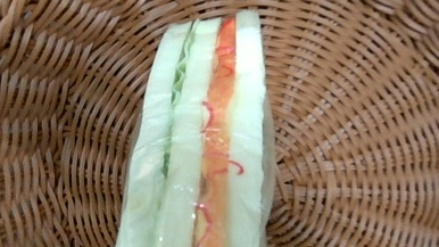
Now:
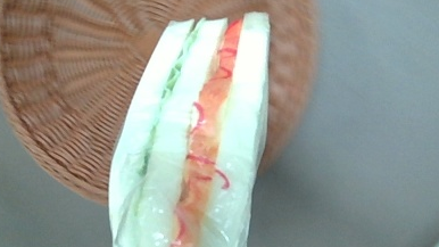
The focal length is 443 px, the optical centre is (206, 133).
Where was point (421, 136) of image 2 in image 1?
out of view
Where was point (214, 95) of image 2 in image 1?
moved
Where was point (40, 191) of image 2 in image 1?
out of view
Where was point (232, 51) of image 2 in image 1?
moved
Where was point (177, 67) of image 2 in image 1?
moved
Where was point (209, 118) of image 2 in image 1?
moved
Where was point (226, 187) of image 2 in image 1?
moved
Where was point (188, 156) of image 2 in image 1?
moved
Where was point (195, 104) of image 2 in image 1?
moved
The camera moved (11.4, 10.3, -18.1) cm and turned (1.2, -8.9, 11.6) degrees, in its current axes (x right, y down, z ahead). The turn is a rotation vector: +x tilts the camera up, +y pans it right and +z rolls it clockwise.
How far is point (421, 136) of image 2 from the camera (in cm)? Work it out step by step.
Match in image 1: out of view, so can't triangulate
Estimated depth: about 38.7 cm
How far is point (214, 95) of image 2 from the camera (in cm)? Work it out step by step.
Match in image 1: it moved, so can't triangulate
Estimated depth: about 15.8 cm
